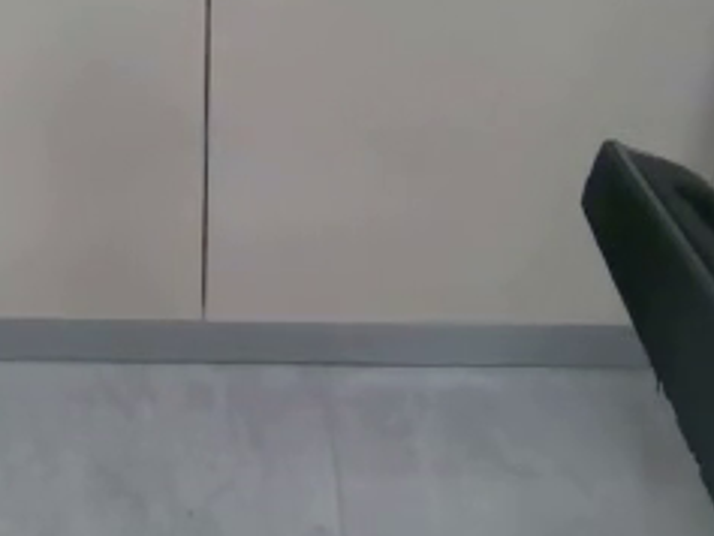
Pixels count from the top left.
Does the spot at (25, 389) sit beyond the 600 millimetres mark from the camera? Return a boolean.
true

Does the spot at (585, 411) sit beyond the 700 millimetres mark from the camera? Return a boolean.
true

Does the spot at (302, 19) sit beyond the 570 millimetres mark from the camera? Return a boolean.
true

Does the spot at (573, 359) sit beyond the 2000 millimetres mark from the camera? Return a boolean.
false

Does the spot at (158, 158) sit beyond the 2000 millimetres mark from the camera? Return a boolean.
false

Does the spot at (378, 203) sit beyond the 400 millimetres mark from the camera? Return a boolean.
true

